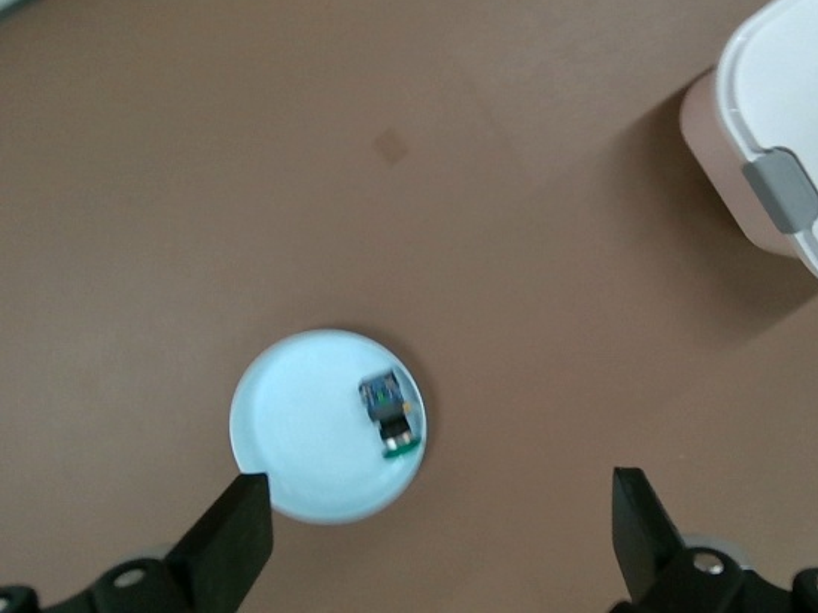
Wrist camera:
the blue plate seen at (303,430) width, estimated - 187 mm
